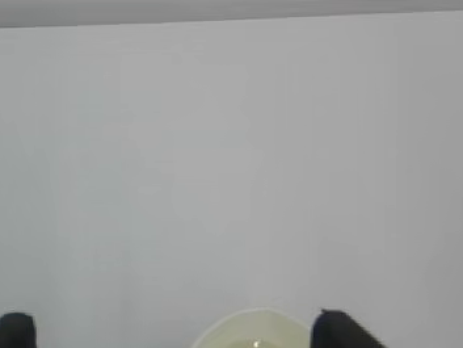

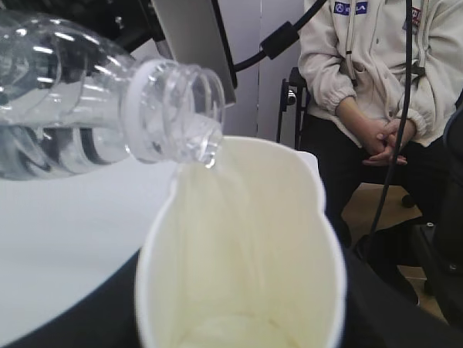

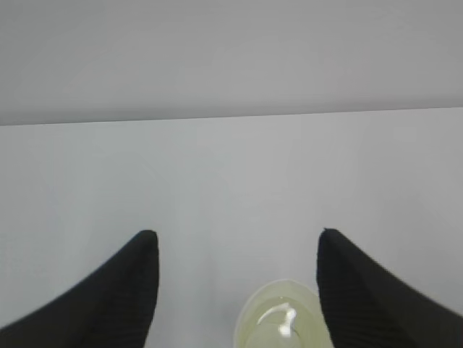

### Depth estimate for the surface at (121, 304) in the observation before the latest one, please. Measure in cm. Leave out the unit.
8.0

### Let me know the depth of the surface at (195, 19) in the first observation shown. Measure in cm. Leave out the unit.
51.6

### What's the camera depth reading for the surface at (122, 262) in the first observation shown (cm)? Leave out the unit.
36.6

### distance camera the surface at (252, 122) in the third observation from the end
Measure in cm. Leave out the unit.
43.5

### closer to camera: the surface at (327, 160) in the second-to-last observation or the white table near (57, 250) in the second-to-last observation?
white table near (57, 250) in the second-to-last observation

